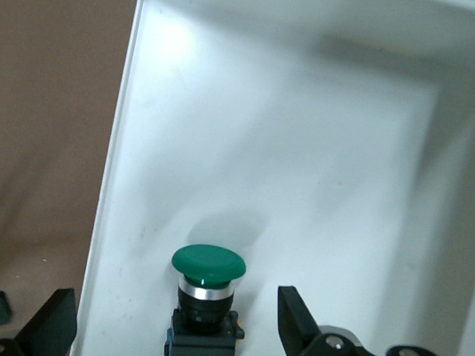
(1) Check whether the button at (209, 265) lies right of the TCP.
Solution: Yes
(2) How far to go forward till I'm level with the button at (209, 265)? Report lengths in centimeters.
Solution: 1.0 cm
